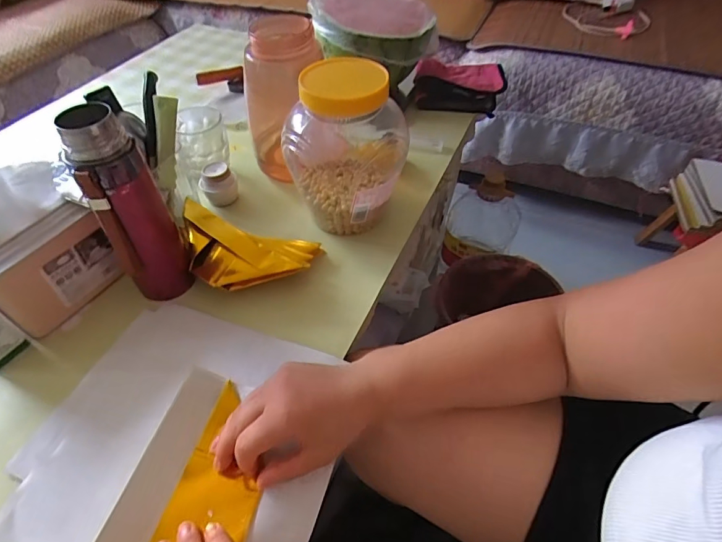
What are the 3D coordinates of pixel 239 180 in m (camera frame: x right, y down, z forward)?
(-0.184, -0.135, 0.625)

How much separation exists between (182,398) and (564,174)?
3.955ft

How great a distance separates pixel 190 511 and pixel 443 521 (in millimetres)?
254

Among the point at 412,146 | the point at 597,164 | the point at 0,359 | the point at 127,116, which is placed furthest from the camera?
the point at 597,164

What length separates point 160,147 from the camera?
1.661ft

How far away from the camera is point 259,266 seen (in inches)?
18.57

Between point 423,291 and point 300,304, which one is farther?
point 423,291

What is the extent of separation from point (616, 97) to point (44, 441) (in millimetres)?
1242

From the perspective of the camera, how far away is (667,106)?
3.297 feet

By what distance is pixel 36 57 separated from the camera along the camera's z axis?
3.651 ft

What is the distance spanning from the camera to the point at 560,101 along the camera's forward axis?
1.07 metres

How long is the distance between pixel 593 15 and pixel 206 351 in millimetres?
1343

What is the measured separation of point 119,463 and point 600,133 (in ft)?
3.95

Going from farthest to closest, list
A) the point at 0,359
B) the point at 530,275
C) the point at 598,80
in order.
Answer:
1. the point at 598,80
2. the point at 530,275
3. the point at 0,359

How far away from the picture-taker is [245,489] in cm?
35.2

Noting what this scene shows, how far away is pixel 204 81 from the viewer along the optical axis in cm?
81.5

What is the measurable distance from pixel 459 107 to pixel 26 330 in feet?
2.38

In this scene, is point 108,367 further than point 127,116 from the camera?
No

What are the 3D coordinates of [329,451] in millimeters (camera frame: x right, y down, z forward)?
(-27, 146, 340)

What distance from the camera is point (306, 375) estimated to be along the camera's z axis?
13.71 inches

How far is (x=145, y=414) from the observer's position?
387mm

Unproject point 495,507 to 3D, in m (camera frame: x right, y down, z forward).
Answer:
(0.126, 0.223, 0.407)

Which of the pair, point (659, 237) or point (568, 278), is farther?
point (568, 278)
